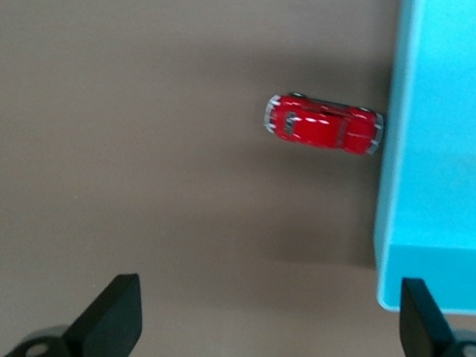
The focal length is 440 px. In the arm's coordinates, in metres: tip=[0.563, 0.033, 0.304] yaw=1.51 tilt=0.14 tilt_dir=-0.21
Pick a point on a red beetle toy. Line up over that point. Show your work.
Red beetle toy: at (299, 119)
Spot straight below the gripper: (295, 118)
Offset right in the image ≈ 0.004 m
Offset up in the image ≈ -0.002 m
Image right, in the arm's axes = (cos(yaw), sin(yaw)) = (cos(1.51), sin(1.51)) = (0.061, 0.998)
Image up, in the arm's axes = (-sin(yaw), cos(yaw)) = (-0.998, 0.061)
Move = offset right * image right + offset up * image up = 0.004 * (0.061, 0.998) + (-0.002) * (-0.998, 0.061) = (0.002, 0.004) m
Target = tip + move = (0.563, 0.033) + (0.002, 0.004) = (0.565, 0.037) m
Length of the move = sqrt(0.002^2 + 0.004^2) = 0.004 m
Lined up before the move (within 0.02 m)? 0.004 < 0.02, so yes
